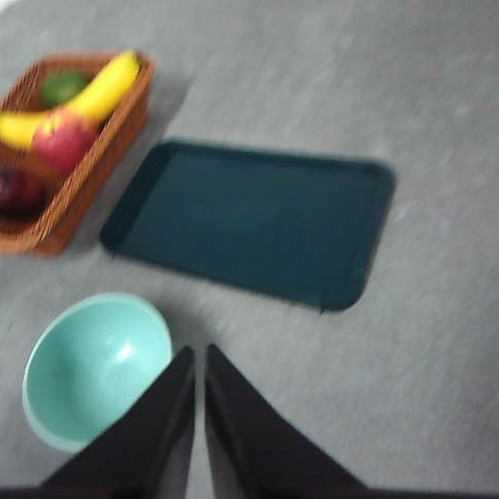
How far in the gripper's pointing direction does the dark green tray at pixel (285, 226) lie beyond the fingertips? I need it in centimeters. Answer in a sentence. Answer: Ignoring sideways offset, the dark green tray at pixel (285, 226) is ahead of the fingertips along the gripper's axis by 30.9 cm.
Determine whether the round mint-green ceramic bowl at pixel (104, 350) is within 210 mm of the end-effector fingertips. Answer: No
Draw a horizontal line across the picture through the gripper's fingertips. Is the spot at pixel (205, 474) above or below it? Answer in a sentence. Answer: In the picture, the spot at pixel (205, 474) is below the gripper's fingertips.
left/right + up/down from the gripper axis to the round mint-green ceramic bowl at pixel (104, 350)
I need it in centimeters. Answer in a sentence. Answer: In the gripper frame, pointing the fingers straight at the round mint-green ceramic bowl at pixel (104, 350) calls for a shift of 8.0 cm left and 15.6 cm down.
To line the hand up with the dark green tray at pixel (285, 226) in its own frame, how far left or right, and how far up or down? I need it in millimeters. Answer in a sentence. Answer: Aligning the claw with the dark green tray at pixel (285, 226) in the gripper's own frame takes 81 mm right and 66 mm down.
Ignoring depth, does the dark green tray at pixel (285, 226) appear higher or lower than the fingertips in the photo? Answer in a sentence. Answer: In the photo, the dark green tray at pixel (285, 226) appears higher than the fingertips.
